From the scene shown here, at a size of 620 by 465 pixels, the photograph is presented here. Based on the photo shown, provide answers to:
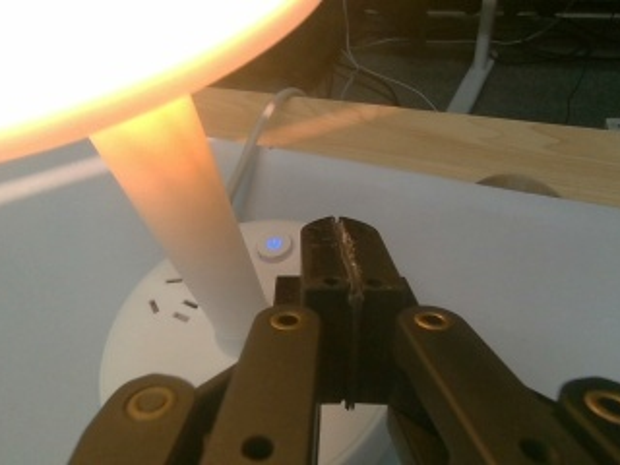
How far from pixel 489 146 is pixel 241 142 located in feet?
0.571

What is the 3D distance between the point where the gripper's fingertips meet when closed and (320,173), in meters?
0.157

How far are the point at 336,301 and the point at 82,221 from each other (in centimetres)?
23.8

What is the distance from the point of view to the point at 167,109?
0.275 feet

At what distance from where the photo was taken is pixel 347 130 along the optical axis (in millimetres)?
329

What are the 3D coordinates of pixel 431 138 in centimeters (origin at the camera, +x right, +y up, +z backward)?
(8.8, 6.9, -31.1)

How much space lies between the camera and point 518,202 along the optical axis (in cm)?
22.7

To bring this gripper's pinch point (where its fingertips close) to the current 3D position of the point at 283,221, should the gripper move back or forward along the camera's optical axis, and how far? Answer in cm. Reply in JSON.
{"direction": "forward", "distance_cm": 8.3}

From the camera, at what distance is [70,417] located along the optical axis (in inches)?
6.84

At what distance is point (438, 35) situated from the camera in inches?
63.59

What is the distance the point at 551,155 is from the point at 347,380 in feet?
0.867

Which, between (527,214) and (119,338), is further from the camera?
(527,214)

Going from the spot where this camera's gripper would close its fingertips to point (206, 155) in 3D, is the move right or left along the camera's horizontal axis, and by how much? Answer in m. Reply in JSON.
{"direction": "left", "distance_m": 0.029}

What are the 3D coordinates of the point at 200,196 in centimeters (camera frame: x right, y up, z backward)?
(-2.6, 0.9, -10.0)

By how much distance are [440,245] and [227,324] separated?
0.401ft

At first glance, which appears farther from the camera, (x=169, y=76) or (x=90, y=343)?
(x=90, y=343)

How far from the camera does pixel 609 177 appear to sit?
0.262m

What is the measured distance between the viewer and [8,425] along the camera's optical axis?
0.572 ft

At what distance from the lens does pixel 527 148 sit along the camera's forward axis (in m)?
0.291

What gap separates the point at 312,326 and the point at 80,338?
0.579 feet

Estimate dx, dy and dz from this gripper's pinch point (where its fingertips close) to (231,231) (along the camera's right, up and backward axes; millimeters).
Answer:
(-26, 7, -2)

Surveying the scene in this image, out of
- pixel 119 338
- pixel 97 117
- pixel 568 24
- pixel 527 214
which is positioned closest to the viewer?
pixel 97 117

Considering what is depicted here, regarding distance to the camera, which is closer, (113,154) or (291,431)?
(291,431)

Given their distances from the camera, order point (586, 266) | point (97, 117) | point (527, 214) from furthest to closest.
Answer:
point (527, 214)
point (586, 266)
point (97, 117)

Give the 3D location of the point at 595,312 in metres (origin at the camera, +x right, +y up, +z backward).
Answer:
(0.118, -0.033, -0.178)

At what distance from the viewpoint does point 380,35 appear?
1.675 meters

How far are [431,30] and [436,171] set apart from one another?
5.120ft
